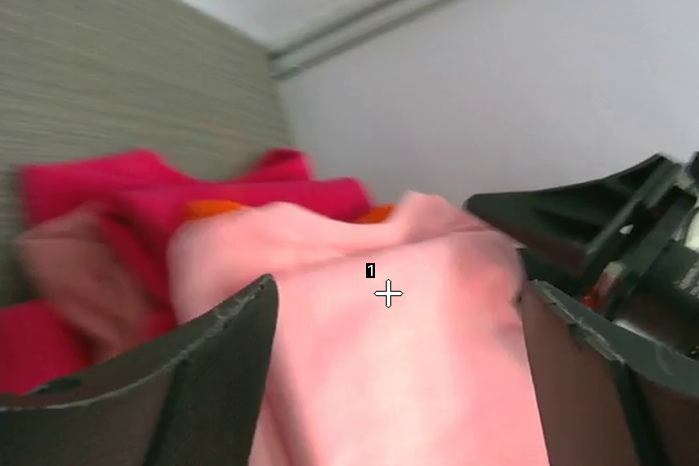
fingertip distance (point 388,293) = 0.08 m
